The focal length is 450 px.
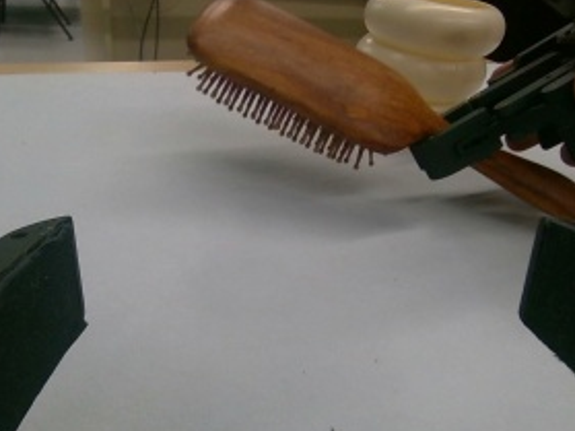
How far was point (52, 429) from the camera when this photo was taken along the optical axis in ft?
0.420

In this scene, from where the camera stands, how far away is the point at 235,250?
0.706ft

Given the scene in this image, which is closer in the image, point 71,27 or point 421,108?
point 421,108

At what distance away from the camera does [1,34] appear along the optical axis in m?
2.709

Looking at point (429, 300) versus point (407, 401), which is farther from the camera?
point (429, 300)

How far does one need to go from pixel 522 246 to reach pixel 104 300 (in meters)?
0.226

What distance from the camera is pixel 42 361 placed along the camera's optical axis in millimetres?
70

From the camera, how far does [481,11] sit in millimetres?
325

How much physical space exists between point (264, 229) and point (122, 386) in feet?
0.363

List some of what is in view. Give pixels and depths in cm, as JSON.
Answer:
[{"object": "brush", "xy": [301, 75], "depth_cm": 23.3}, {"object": "white table", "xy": [178, 318], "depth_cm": 17.3}]

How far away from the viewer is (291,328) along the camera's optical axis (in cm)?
18.0

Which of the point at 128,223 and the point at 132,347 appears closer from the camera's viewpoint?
the point at 132,347

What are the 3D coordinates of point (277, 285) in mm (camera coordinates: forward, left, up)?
(200, 5, -31)

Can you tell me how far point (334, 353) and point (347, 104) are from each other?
0.125m

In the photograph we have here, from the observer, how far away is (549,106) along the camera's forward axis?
223 mm

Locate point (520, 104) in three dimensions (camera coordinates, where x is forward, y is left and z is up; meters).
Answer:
(0.228, -0.113, 0.054)

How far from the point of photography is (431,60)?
33.3cm
